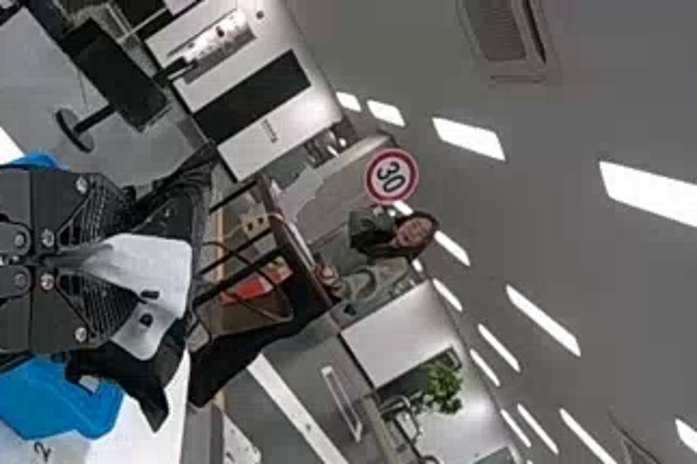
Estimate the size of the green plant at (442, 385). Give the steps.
Actual size ≈ 74.2 cm
Opposite edges: (442, 365), (442, 413)
Size in pixels = 413 - 365 = 48 px
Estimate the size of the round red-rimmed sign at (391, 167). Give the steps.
Actual size ≈ 43.4 cm
Opposite edges: (391, 149), (391, 201)
Size in pixels = 201 - 149 = 52 px
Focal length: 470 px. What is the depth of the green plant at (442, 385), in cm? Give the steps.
Distance = focal length * actual size / size in pixels = 470 * 74.2 / 48 = 726.5 cm
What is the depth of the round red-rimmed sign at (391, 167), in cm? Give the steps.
Distance = focal length * actual size / size in pixels = 470 * 43.4 / 52 = 392.3 cm
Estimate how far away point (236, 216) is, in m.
6.069
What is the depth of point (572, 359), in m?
4.716
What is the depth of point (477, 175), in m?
4.450
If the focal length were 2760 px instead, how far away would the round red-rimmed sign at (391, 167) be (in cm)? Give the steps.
Distance = focal length * actual size / size in pixels = 2760 * 43.4 / 52 = 2303.5 cm
